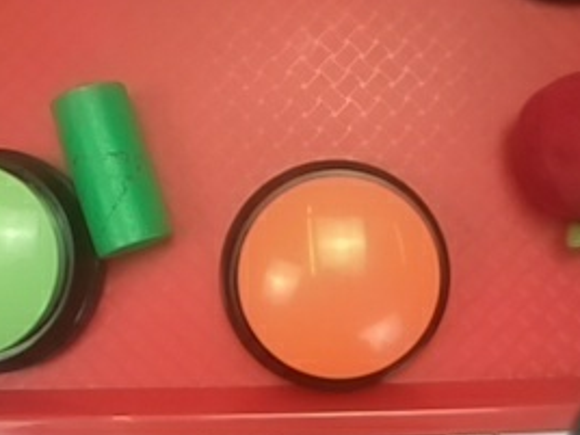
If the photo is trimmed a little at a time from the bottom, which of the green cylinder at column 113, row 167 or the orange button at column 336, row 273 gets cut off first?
The orange button
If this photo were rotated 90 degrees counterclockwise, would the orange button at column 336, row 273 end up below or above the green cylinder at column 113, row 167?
Above
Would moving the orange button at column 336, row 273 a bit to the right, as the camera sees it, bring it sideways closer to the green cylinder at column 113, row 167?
No
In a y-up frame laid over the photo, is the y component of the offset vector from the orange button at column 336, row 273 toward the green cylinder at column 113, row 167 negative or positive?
Positive
